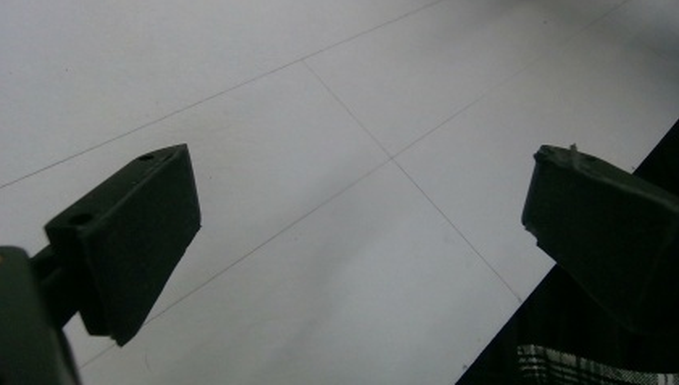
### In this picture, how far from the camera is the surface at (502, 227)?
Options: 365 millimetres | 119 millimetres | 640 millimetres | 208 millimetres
208 millimetres

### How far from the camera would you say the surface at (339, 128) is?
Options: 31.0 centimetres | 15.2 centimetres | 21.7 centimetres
21.7 centimetres

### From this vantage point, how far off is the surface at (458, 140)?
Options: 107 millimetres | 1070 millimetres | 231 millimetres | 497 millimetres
231 millimetres

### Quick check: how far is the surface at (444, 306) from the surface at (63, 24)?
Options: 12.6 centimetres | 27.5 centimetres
27.5 centimetres

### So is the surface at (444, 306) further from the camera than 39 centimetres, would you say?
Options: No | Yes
No

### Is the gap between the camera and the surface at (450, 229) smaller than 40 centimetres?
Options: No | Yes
Yes

